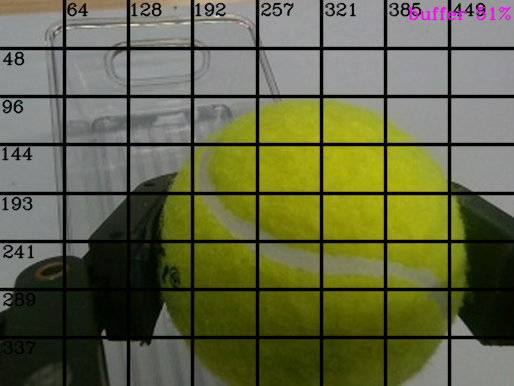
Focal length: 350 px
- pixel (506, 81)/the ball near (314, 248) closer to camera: ball near (314, 248)
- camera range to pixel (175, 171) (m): 0.228
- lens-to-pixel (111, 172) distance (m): 0.219
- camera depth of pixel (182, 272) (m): 0.066
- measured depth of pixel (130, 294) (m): 0.072
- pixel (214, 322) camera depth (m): 0.062
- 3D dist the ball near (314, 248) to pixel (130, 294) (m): 0.040
